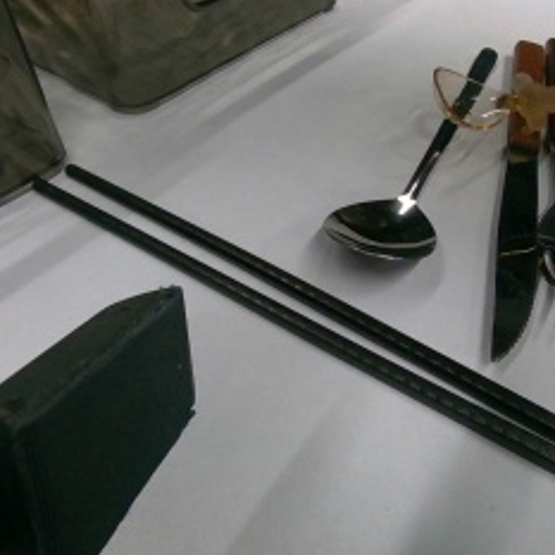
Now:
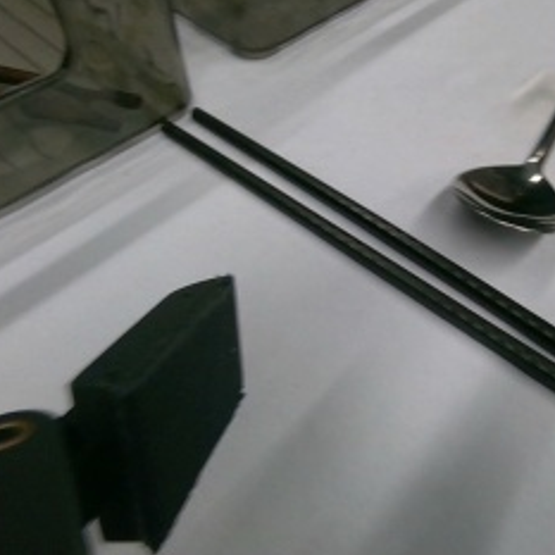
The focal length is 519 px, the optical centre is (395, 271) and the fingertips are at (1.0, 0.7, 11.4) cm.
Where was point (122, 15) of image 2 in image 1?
out of view
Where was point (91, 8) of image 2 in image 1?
out of view
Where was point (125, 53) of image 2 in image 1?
out of view
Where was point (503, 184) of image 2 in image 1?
[376, 218]
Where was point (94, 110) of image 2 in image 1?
out of view
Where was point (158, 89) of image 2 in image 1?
[28, 148]
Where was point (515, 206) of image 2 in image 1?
[387, 237]
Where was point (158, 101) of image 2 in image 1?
[29, 159]
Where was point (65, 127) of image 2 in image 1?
out of view
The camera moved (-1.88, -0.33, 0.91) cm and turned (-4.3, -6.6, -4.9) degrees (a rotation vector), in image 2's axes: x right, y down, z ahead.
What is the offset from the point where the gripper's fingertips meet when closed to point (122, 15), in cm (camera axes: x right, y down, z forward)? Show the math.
In image 1: out of view, so can't triangulate
Estimated depth: about 14.0 cm
Right of the camera: about -7.5 cm
Down from the camera: about -7.0 cm
Offset = (right, down, depth) - fingertips = (-7.5, -7.0, 14.0) - (1.0, 0.7, 11.4) = (-8.5, -7.7, 2.6) cm
Between the fingers? no
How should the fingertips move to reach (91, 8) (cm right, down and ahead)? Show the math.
In image 1: out of view, so can't triangulate
Estimated depth: about 13.2 cm
Right of the camera = (x - centre x) * depth / focal length = (91 - 395) * 13.2 / 519 = -7.7 cm
Down from the camera = (y - centre y) * depth / focal length = (8 - 271) * 13.2 / 519 = -6.7 cm
Offset = (right, down, depth) - fingertips = (-7.7, -6.7, 13.2) - (1.0, 0.7, 11.4) = (-8.7, -7.4, 1.8) cm
Between the fingers? no
